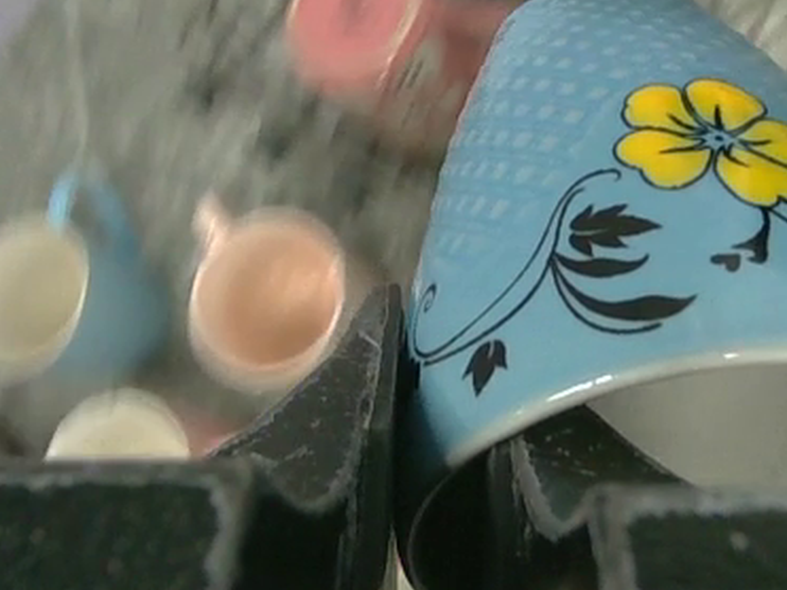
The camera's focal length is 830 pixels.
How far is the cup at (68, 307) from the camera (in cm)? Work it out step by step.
Real span ≈ 12.0 cm
Opposite edges: (2, 225), (124, 377)
Span in pixels = √((124 − 2)² + (377 − 225)²) = 195 px
Distance from the camera = focal length × real span ÷ span in pixels = 830 × 12.0 ÷ 195 = 51.1 cm
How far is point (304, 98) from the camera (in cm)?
55.4
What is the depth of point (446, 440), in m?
0.094
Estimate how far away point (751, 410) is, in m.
0.135
